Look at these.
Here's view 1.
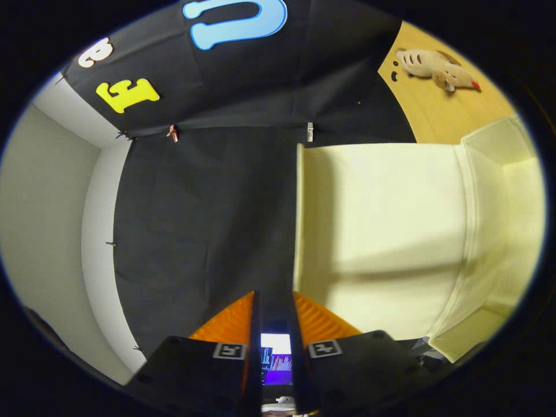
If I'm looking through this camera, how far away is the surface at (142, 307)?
I'd say 31.2 inches.
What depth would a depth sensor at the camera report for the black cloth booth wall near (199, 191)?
I'd say 35.3 inches.
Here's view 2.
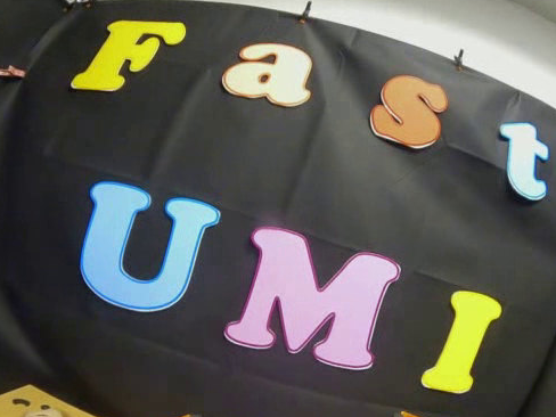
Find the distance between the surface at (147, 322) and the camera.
The surface at (147, 322) sits about 32.5 inches away.
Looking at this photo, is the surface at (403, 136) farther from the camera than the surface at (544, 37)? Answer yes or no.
No.
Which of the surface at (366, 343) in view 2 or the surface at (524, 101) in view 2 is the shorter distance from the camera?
The surface at (366, 343) in view 2 is closer to the camera.
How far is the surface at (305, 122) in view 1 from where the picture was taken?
I'd estimate 32.4 inches.
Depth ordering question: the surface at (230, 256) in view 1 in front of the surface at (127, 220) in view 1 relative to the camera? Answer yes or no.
Yes.
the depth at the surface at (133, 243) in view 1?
That's 35.2 inches.
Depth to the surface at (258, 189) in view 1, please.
About 33.1 inches from the camera.
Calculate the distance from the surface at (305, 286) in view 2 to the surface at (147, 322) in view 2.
15.7 inches
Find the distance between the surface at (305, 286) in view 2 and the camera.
Around 33.0 inches.
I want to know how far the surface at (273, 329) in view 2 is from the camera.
Roughly 32.1 inches from the viewpoint.
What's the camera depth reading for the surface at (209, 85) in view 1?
It's roughly 25.4 inches from the lens.
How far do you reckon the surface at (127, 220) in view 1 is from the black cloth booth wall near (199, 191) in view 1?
I get 23.5 inches.
